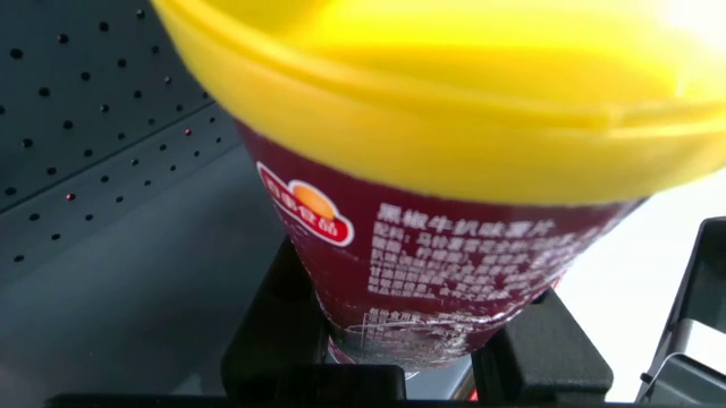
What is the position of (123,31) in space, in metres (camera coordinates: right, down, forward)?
(-0.160, -0.119, 0.244)

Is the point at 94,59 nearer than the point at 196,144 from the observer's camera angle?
Yes

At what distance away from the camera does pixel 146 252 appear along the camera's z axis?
1.017ft

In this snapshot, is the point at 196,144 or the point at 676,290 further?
the point at 676,290

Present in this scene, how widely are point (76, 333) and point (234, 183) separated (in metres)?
0.172

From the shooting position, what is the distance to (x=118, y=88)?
260mm

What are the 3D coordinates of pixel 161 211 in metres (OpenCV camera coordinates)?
(-0.178, 0.002, 0.325)

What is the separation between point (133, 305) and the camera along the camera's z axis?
0.293m

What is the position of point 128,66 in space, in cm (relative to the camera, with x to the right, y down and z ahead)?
(-16.5, -10.1, 25.8)

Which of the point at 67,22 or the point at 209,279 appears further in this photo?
the point at 209,279

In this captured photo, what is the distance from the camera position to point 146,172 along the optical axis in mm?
309

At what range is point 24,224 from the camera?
0.255m

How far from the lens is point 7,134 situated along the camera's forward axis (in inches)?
8.80

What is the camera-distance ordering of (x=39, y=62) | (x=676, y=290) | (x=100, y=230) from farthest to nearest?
(x=676, y=290)
(x=100, y=230)
(x=39, y=62)

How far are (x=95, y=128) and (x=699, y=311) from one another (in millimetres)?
671

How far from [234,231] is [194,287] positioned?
0.063 meters

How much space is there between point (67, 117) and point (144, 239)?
112 millimetres

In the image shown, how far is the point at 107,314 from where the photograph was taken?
286mm

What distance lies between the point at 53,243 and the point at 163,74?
0.498ft

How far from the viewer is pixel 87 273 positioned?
0.287m

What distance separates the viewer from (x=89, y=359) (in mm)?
259

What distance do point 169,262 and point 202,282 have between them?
36 millimetres

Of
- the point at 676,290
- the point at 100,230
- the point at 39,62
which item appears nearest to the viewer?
the point at 39,62
